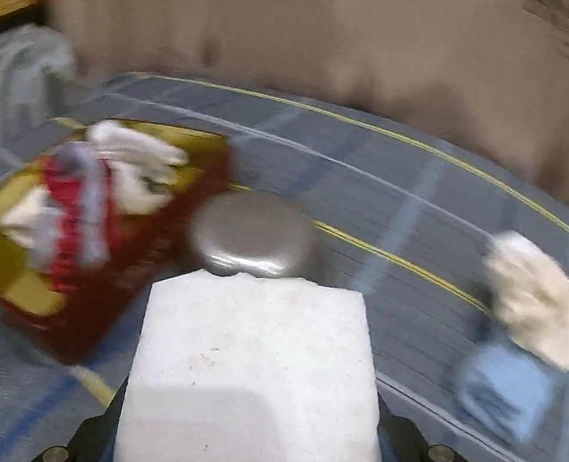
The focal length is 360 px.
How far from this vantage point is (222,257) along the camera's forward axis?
0.226 metres

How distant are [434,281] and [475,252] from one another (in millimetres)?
72

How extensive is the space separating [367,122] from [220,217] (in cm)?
31.5

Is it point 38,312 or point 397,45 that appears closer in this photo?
point 38,312

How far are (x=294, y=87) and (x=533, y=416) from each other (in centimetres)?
52.7

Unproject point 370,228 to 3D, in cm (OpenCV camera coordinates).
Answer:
(7.8, -0.3, 32.4)

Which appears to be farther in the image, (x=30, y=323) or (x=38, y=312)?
(x=38, y=312)

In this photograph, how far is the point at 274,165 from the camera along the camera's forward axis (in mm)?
387

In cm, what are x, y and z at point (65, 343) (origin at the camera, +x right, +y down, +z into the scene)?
(-12.9, 6.3, 17.8)

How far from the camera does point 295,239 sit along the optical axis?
0.792 ft

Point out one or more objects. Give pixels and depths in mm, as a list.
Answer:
- upturned steel bowl (253,238): 238 mm
- cream cloth (545,302): 201 mm
- blue cloth (503,396): 173 mm
- white sponge (250,391): 89 mm

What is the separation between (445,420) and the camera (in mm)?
189

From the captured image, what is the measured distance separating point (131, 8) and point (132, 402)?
2.329 ft

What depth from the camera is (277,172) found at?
377 mm

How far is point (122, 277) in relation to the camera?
217mm

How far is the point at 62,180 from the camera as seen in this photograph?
0.780 ft

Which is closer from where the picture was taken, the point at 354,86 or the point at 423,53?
the point at 423,53

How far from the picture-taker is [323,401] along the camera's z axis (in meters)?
0.089
